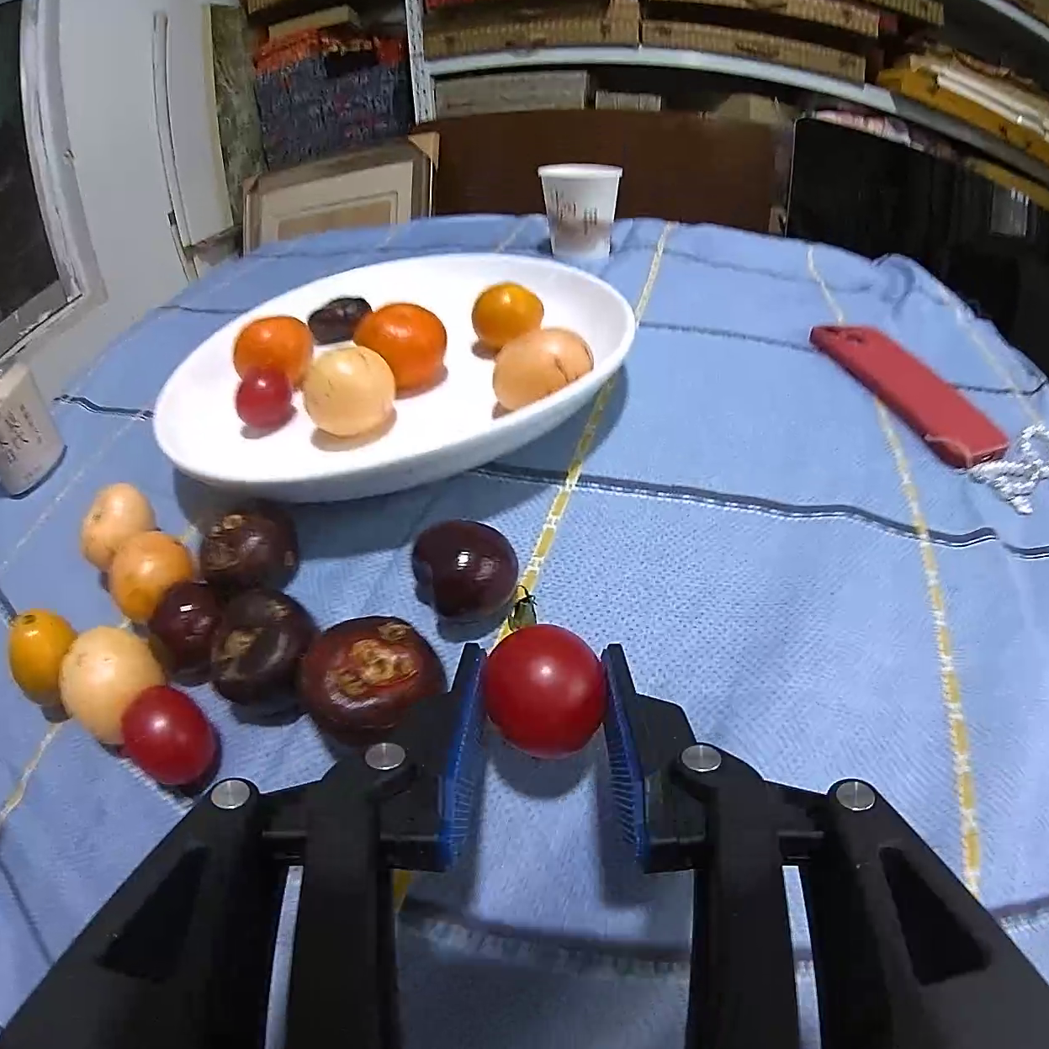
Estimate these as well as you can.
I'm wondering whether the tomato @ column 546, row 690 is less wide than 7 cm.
Yes
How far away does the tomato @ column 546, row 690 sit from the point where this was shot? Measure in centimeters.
10.7
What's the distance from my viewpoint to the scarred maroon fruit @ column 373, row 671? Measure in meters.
0.127
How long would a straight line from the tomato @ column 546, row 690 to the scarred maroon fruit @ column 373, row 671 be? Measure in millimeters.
49
